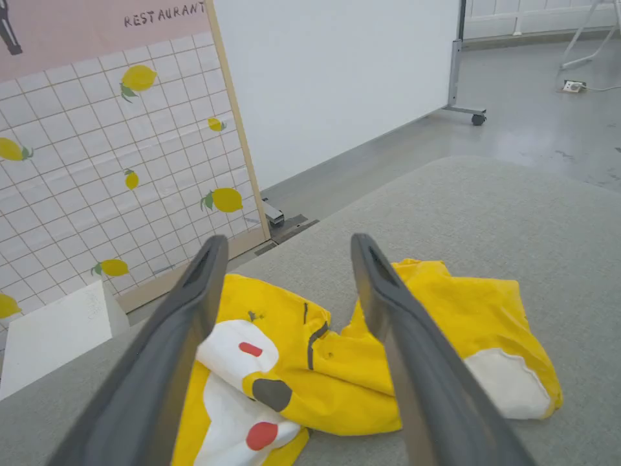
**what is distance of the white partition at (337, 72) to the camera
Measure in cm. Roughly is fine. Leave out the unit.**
110

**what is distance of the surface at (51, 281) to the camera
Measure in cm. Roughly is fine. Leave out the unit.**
67

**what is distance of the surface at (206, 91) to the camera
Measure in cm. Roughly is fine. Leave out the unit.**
71

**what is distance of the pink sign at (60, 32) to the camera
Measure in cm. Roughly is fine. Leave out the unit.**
50

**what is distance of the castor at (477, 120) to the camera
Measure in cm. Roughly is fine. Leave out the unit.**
155

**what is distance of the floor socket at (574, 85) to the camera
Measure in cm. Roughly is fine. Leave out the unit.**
182

